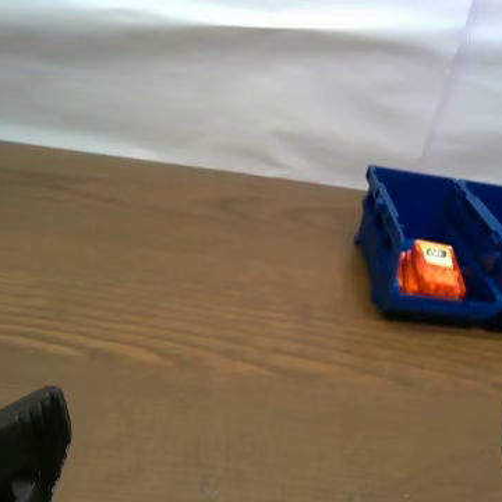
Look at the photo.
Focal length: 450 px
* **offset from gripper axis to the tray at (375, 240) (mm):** right by 72, down by 107
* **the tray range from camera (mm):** 426
